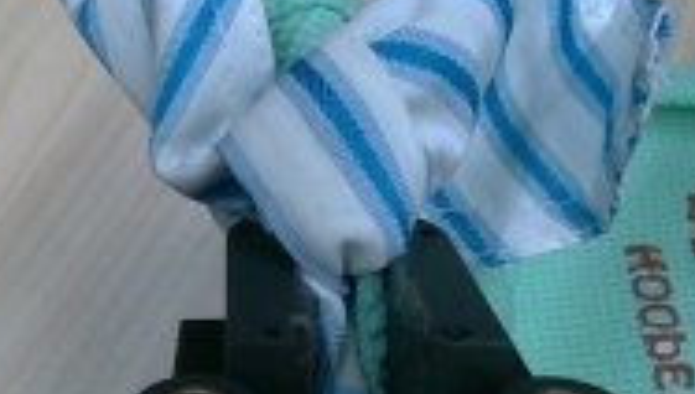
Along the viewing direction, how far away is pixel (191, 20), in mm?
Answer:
Around 97 mm.
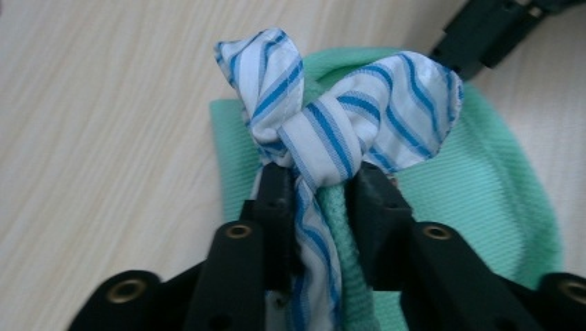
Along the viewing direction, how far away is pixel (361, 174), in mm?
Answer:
Around 93 mm.
